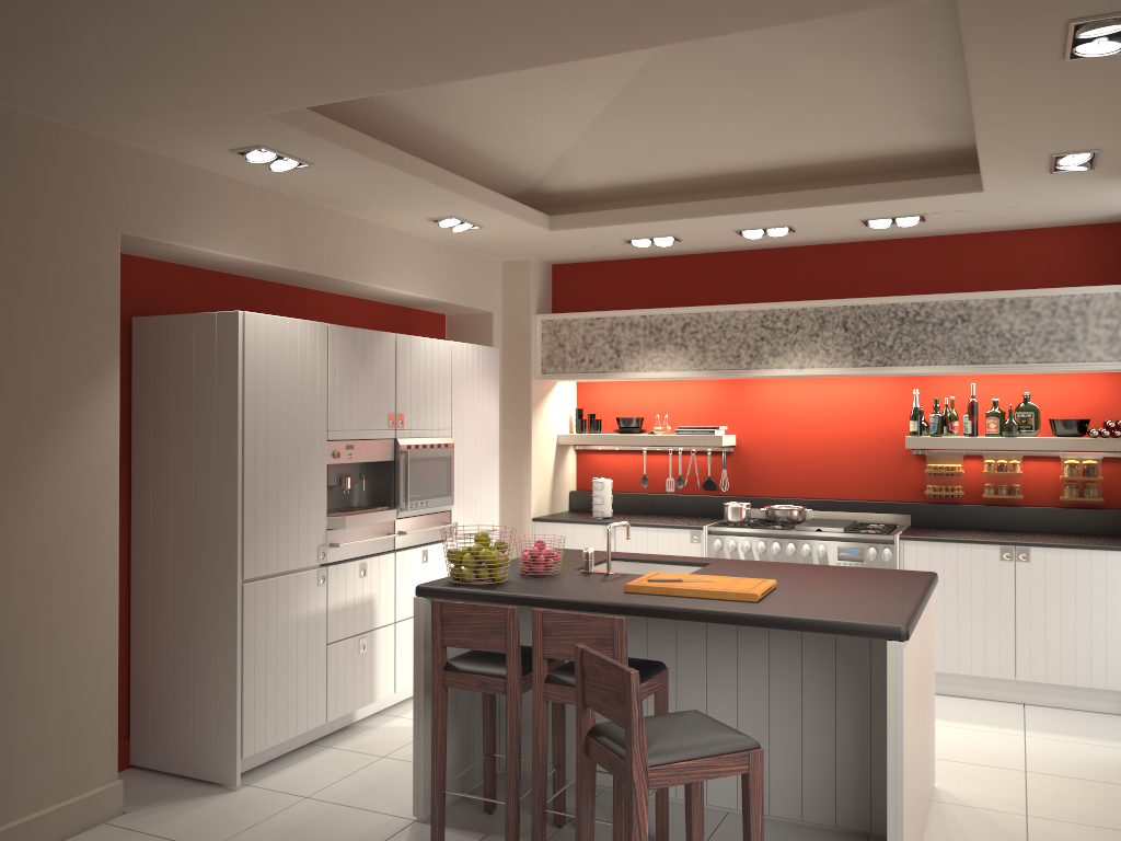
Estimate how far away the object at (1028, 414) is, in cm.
656.9
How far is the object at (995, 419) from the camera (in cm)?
664.2
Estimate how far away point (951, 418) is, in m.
6.71
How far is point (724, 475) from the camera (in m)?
7.55
